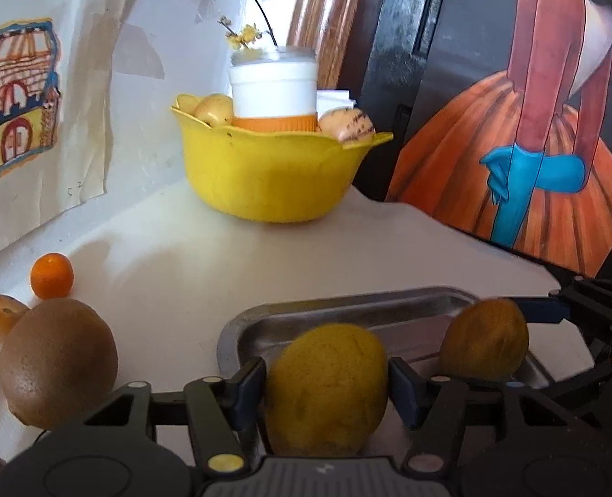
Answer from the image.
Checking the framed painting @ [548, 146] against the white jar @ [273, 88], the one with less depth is the white jar.
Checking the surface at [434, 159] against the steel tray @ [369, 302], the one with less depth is the steel tray @ [369, 302].
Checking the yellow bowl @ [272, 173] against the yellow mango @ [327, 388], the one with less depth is the yellow mango.
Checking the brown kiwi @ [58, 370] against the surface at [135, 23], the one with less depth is the brown kiwi @ [58, 370].
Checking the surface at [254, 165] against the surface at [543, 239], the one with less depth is the surface at [254, 165].
